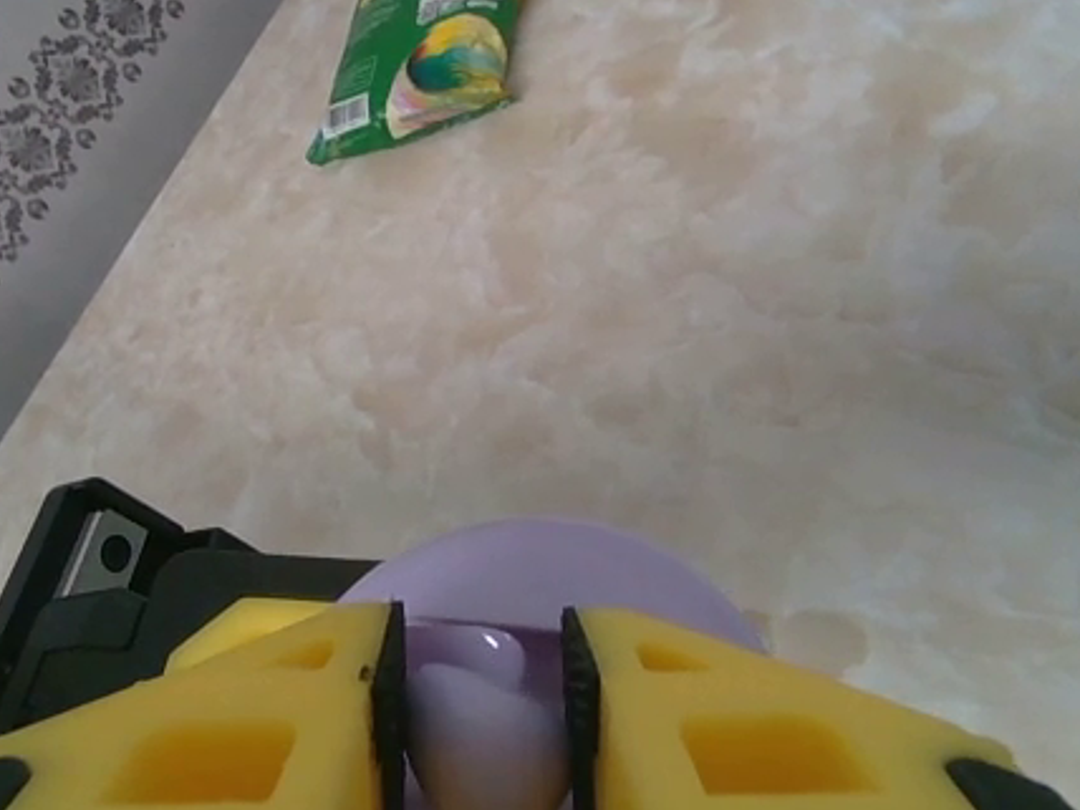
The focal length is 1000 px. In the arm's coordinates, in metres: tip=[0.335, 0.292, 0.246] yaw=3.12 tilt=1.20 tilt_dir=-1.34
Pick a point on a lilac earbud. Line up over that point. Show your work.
Lilac earbud: at (478, 738)
Going straight down, the gripper lands at: (494, 655)
Gap right in the image ≈ -0.002 m
Gap up in the image ≈ -0.007 m
Image right, in the arm's axes = (cos(yaw), sin(yaw)) = (cos(3.12), sin(3.12)) = (-1.000, 0.022)
Image up, in the arm's axes = (-sin(yaw), cos(yaw)) = (-0.022, -1.000)
Move = gap right × image right + gap up × image up = -0.002 × (-1.000, 0.022) + (-0.007) × (-0.022, -1.000) = (0.002, 0.007) m
Target = tip + move = (0.335, 0.292) + (0.002, 0.007) = (0.337, 0.299) m
Distance to move = √(0.002² + 0.007²) = 0.007 m
Lined up to begin with (within 0.02 m)? 0.007 < 0.02, so yes
